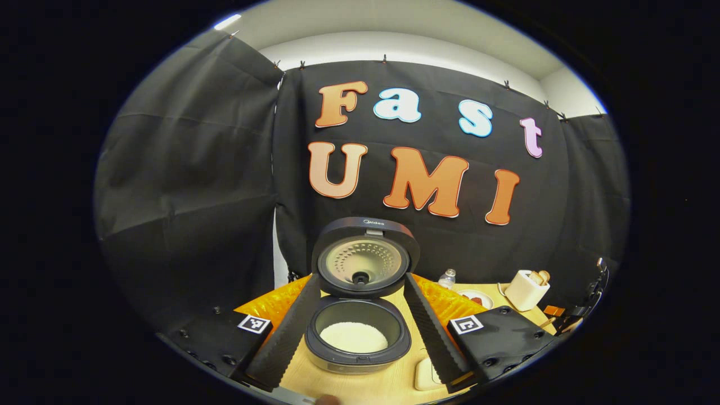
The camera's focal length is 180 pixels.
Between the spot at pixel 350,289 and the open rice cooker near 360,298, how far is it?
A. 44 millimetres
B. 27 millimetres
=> A
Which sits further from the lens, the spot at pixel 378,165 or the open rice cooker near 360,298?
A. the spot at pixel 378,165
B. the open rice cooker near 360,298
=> A
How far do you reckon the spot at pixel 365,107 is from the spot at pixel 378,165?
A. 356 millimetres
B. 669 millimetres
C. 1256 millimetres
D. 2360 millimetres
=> A
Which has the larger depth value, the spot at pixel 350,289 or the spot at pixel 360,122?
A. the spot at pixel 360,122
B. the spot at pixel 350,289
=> A
